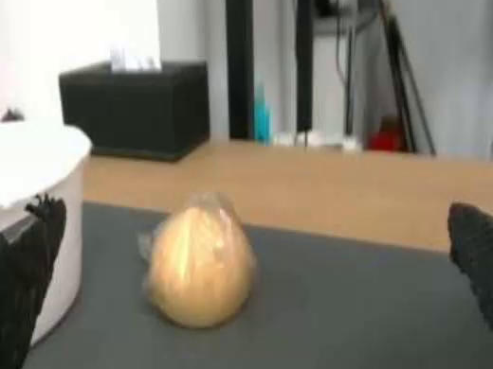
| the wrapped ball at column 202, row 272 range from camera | 32.1 cm |
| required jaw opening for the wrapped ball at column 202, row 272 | 7.9 cm |
